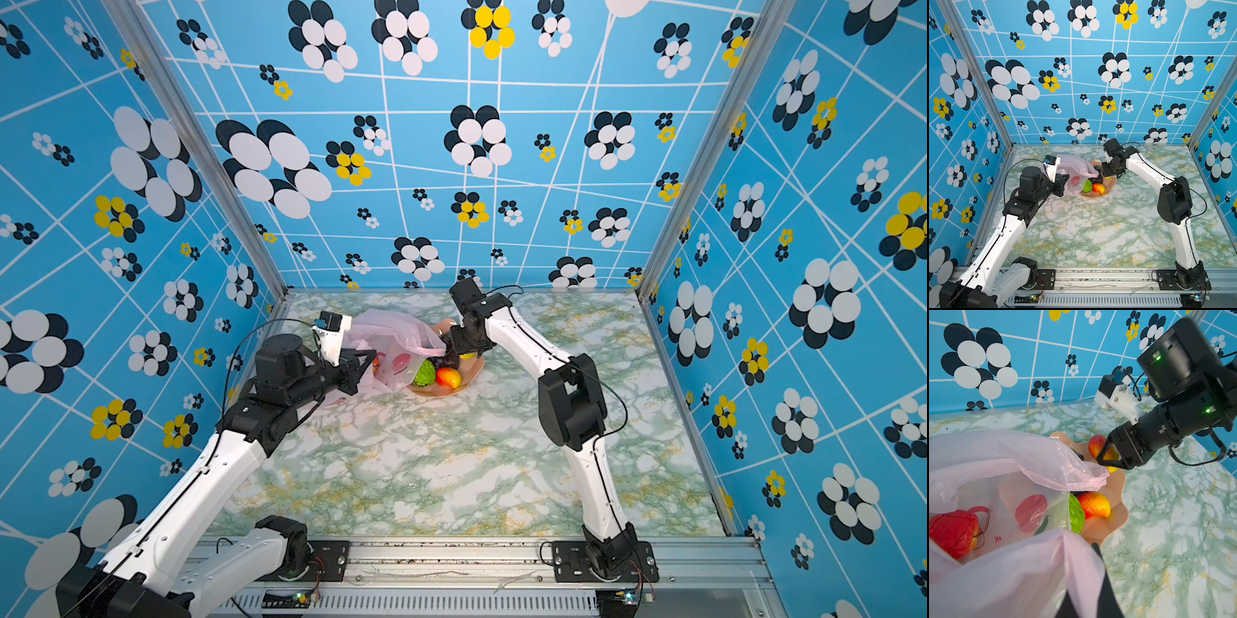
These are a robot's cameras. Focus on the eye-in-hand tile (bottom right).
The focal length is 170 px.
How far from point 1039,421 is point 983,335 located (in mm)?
223

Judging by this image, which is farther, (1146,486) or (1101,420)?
(1101,420)

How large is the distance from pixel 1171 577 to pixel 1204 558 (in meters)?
0.11

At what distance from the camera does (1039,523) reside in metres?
0.27

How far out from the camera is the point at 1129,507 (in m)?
0.43

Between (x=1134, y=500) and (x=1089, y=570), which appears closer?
(x=1089, y=570)

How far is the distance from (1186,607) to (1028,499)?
35.2 cm

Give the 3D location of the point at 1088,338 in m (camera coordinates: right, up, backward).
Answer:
(0.017, 0.355, -0.499)

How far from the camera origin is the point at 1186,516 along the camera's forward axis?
18.00 inches

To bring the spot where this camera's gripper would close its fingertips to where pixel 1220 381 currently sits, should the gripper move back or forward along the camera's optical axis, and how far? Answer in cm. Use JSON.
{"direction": "forward", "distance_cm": 7.5}

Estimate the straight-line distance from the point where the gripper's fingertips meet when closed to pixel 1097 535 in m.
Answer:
0.24

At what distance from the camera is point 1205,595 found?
0.36m

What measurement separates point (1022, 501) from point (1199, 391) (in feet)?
0.94

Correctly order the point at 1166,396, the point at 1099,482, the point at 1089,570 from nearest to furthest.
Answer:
the point at 1089,570 < the point at 1166,396 < the point at 1099,482

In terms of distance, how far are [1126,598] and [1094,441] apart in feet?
0.91

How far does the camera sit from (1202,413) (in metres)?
0.20

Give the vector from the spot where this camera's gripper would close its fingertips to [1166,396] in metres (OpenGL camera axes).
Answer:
(0.106, 0.127, -0.118)

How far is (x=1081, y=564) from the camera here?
77 mm

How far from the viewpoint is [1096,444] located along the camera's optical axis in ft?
1.17

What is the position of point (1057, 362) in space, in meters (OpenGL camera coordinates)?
(-0.075, 0.289, -0.511)

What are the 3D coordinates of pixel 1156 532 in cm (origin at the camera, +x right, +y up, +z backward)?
(17.2, -14.9, -40.7)

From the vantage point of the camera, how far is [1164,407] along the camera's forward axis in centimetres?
23.4

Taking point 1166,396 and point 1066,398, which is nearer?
point 1166,396

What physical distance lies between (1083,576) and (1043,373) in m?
0.55

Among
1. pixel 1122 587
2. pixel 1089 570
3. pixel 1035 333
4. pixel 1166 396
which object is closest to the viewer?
pixel 1089 570

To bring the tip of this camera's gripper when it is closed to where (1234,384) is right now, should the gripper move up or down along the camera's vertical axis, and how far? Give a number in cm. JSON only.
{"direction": "up", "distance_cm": 11.8}

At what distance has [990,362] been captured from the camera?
0.43 metres
